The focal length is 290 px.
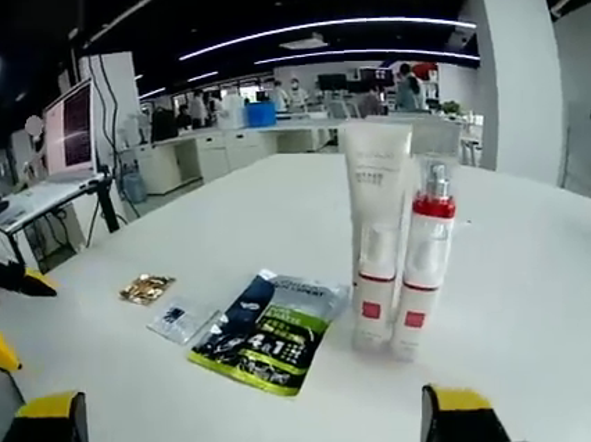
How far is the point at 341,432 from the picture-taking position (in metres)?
0.167

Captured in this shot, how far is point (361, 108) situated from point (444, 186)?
3968mm

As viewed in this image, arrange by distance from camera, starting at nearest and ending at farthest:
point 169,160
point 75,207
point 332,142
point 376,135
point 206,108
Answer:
1. point 376,135
2. point 75,207
3. point 169,160
4. point 206,108
5. point 332,142

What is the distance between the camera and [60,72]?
312.0 centimetres

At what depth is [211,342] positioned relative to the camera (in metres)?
0.259

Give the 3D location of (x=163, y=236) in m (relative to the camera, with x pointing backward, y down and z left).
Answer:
(-0.522, 0.025, 0.254)

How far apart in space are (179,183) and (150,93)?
9.828 feet

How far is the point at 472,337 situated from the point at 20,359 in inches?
20.93

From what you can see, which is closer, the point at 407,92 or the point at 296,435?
the point at 296,435

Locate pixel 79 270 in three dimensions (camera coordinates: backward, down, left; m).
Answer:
(-0.421, 0.080, 0.391)

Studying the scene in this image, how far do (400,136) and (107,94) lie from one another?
15.770ft

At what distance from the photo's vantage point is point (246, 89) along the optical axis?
18.217 ft

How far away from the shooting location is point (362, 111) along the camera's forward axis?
3.790 metres

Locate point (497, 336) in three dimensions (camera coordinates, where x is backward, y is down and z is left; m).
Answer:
(-0.233, 0.107, -0.216)

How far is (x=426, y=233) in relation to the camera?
0.625 feet

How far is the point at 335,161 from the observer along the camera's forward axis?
3.318 feet

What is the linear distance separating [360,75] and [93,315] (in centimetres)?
517.5

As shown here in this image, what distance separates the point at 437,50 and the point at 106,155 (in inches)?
244.16

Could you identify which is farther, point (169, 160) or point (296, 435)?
point (169, 160)

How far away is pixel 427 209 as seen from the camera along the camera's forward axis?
0.220m

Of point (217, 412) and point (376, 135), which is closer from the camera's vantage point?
point (217, 412)

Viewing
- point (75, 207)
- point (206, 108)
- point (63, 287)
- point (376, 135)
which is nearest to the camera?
point (376, 135)

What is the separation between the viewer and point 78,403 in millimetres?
66
